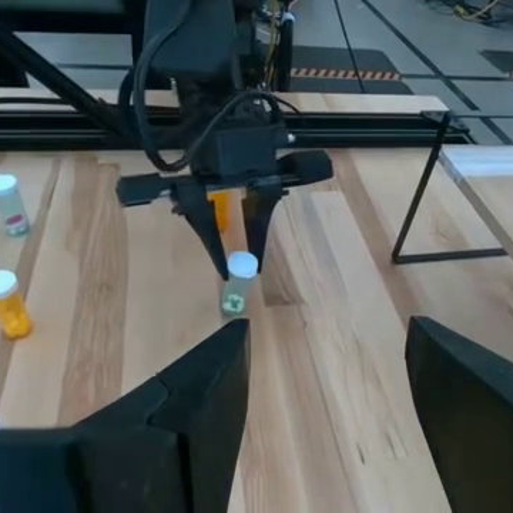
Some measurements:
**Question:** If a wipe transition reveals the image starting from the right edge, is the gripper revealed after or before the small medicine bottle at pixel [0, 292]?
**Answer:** Before.

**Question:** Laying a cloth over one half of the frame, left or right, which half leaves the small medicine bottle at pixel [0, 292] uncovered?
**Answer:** Right.

